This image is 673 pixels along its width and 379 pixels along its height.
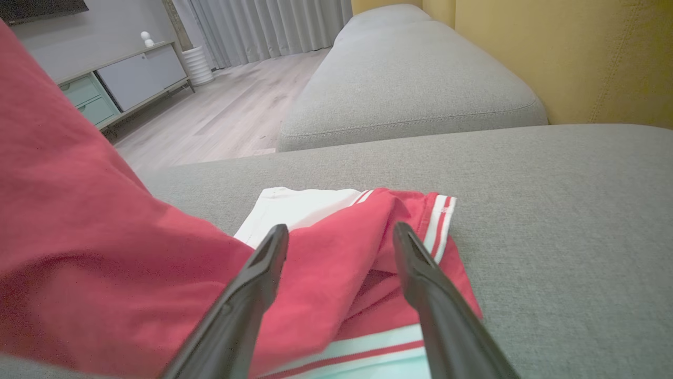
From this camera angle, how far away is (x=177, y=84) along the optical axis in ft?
8.119

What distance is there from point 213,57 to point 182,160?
2.839 meters

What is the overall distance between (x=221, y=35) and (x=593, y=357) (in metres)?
4.243

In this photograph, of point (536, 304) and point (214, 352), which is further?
point (536, 304)

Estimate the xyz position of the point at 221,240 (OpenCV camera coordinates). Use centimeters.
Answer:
(-7.7, 2.0, 17.2)

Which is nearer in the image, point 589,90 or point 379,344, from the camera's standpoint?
point 379,344

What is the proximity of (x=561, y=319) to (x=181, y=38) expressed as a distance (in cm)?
369.0

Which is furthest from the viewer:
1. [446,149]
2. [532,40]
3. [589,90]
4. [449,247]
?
[532,40]

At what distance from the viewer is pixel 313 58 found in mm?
2840

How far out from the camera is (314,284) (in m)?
0.164

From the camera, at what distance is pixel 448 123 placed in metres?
0.479

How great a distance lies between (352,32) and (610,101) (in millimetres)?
1309

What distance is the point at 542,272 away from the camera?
172mm

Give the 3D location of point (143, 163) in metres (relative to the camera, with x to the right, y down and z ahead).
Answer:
(-1.136, -0.278, 1.498)

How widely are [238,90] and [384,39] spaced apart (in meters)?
1.848

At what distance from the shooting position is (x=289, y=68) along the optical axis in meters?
2.681

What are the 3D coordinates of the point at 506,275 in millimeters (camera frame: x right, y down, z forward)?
(116, 44, 175)

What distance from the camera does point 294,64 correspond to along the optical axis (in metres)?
2.766

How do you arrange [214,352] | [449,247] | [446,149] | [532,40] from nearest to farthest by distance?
[214,352] → [449,247] → [446,149] → [532,40]

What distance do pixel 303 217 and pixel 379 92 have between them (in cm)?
43.0

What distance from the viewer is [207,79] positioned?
2.930 metres

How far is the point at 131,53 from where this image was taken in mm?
1993

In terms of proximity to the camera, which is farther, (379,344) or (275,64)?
(275,64)
